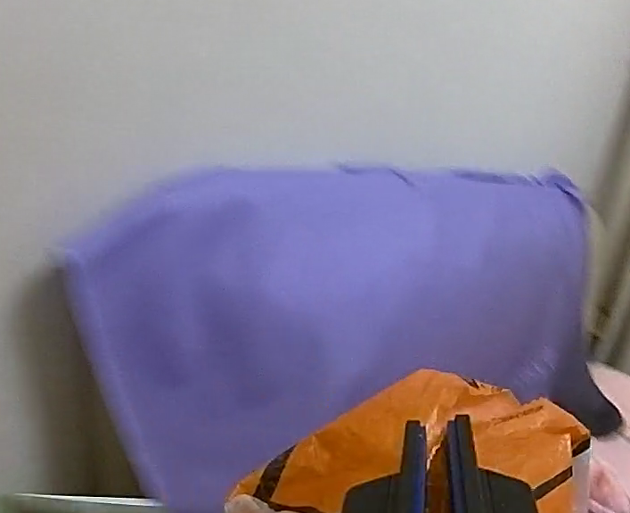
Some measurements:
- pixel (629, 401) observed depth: 1192 millimeters.
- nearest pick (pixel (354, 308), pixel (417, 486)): Pixel (417, 486).
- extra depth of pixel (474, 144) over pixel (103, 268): 458 millimeters.
